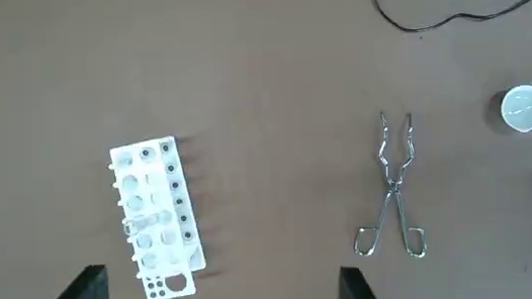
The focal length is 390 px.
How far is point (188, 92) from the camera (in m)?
0.62
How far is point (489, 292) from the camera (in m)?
0.62
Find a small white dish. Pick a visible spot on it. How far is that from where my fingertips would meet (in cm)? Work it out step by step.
Where the fingertips would meet: at (226, 272), depth: about 15.6 cm
Small white dish: at (525, 106), depth: about 57.4 cm
Forward = object depth - fingertip depth = 57.4 - 15.6 = 41.8 cm
Right of the fingertips: about 41.8 cm
Down from the fingertips: about -10.7 cm
Distance = sqrt(forward^2 + right^2 + down^2) = sqrt(41.8^2 + 41.8^2 + (-10.7)^2) = 60.1 cm
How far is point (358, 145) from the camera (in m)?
0.61
